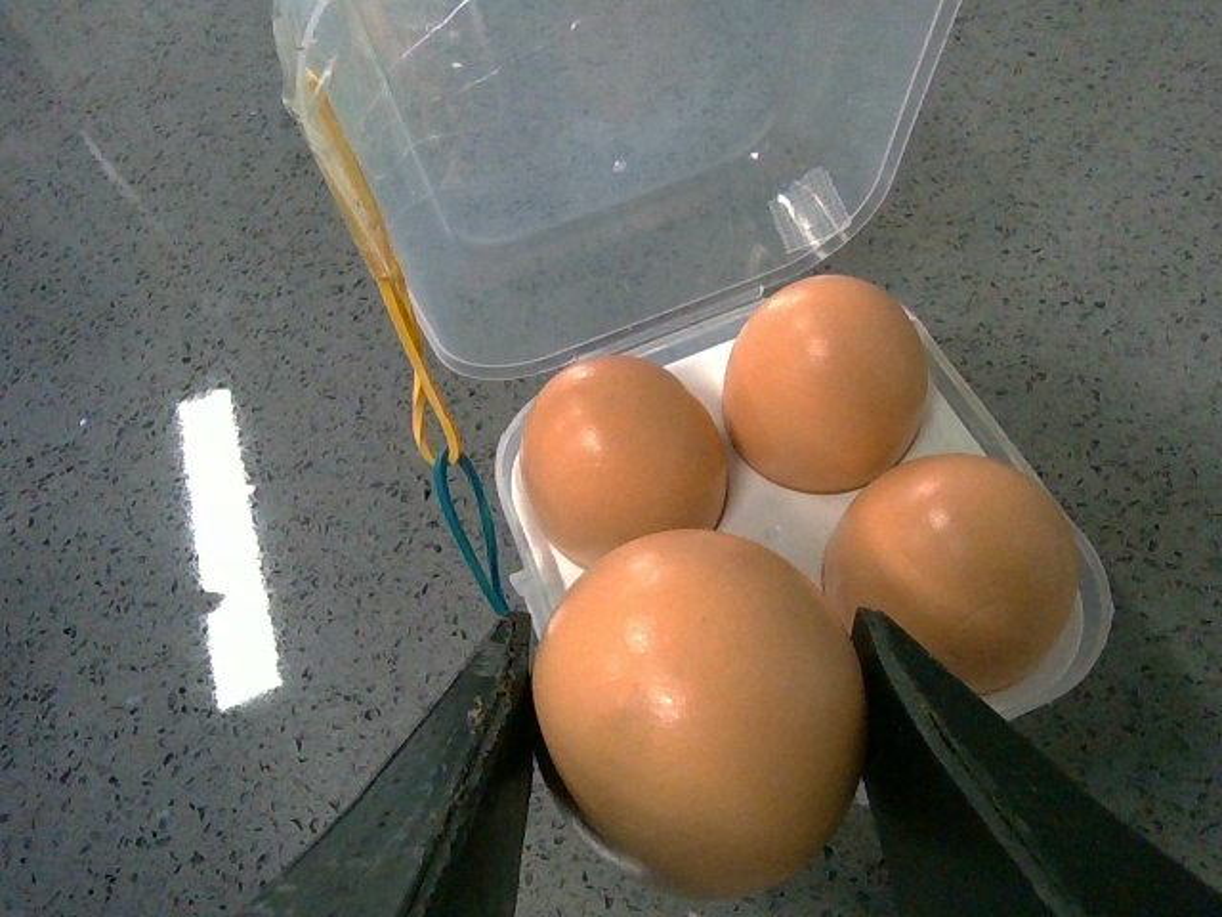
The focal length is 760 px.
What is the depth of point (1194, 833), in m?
0.15
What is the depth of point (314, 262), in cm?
25.7
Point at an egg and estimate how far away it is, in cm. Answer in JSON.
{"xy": [701, 698], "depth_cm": 7.7}
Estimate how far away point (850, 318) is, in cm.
14.5
